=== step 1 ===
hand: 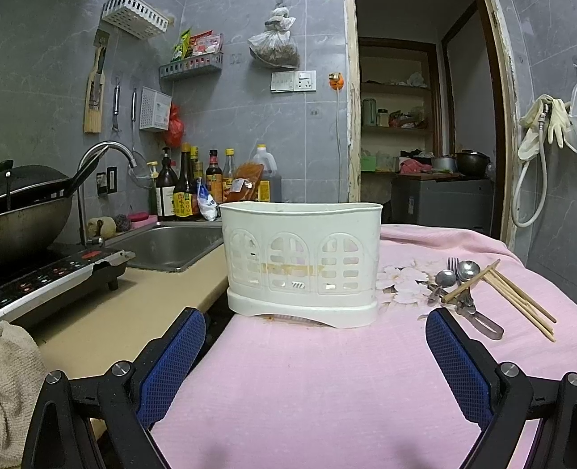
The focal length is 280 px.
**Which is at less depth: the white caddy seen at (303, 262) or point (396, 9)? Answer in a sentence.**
In the comparison between the white caddy seen at (303, 262) and point (396, 9), the closer to the camera is the white caddy seen at (303, 262).

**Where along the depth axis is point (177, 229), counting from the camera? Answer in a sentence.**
From where the picture was taken, point (177, 229) is about 84.5 cm away.

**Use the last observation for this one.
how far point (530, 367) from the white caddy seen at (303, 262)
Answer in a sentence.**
As the crow flies, point (530, 367) to the white caddy seen at (303, 262) is 25.7 cm.

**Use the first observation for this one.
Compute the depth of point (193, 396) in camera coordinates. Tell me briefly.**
Point (193, 396) appears at a camera distance of 17.8 cm.

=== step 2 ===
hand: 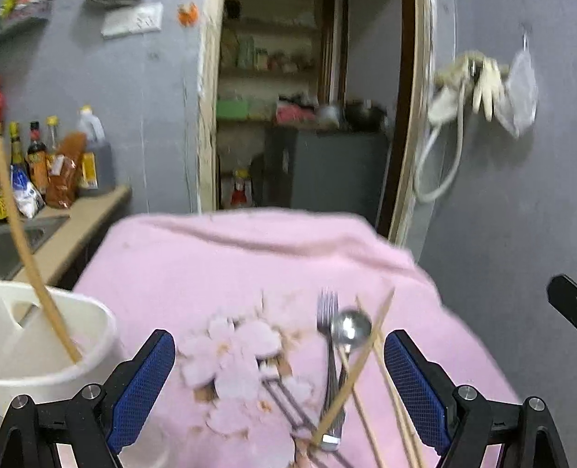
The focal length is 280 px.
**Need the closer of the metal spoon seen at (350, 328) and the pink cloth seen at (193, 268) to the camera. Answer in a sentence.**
Of the pink cloth seen at (193, 268) and the metal spoon seen at (350, 328), the one nearer the lens is the metal spoon.

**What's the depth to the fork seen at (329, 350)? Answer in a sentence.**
Seen from the camera, the fork seen at (329, 350) lies at a depth of 26.1 cm.

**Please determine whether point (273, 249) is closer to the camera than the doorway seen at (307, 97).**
Yes.

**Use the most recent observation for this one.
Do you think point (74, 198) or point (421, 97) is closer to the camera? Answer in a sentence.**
For point (74, 198) versus point (421, 97), closer to the camera is point (74, 198).

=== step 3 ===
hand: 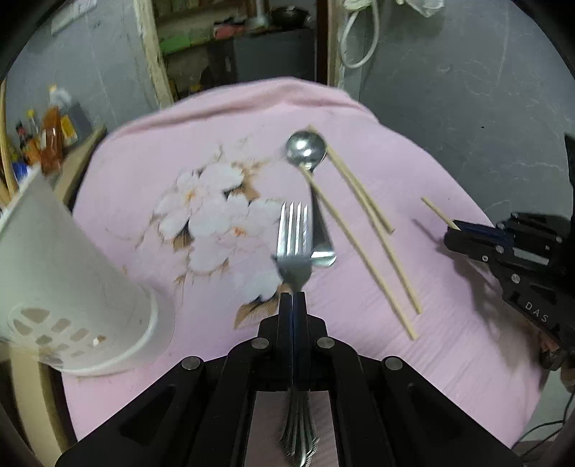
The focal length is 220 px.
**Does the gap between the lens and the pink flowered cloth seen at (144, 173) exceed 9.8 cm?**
Yes.

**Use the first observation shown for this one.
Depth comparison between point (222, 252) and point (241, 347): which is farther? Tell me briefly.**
For point (222, 252) versus point (241, 347), the deeper object is point (222, 252).

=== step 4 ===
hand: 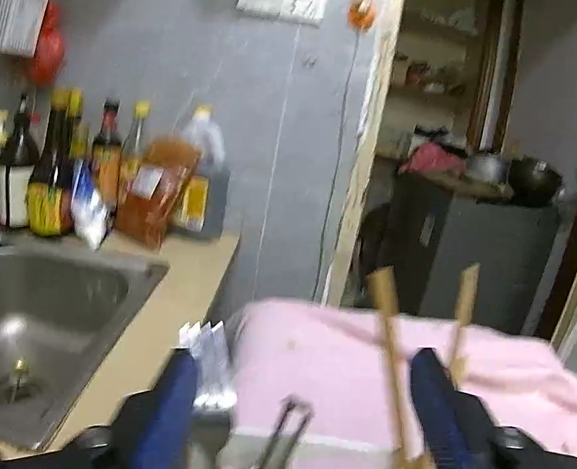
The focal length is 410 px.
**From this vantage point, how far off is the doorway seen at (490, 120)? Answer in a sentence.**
Seen from the camera, the doorway seen at (490, 120) lies at a depth of 191.2 cm.

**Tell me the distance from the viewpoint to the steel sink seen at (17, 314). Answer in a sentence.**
The z-distance from the camera to the steel sink seen at (17, 314) is 60.6 cm.

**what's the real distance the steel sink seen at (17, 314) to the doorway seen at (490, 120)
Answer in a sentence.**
The real-world distance between the steel sink seen at (17, 314) and the doorway seen at (490, 120) is approximately 215.4 cm.

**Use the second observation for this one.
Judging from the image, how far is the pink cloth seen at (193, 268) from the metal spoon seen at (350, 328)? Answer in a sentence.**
The Euclidean distance from the pink cloth seen at (193, 268) to the metal spoon seen at (350, 328) measures 21.9 cm.

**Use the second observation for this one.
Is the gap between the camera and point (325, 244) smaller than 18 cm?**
No.

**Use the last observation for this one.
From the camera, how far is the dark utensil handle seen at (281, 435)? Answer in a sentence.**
The dark utensil handle seen at (281, 435) has a depth from the camera of 19.4 cm.

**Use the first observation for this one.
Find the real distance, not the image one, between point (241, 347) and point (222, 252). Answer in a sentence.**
A straight line from point (241, 347) to point (222, 252) would be 32.8 cm long.

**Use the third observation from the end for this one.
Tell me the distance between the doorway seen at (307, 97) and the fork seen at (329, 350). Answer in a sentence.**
The real-world distance between the doorway seen at (307, 97) and the fork seen at (329, 350) is approximately 207.7 cm.

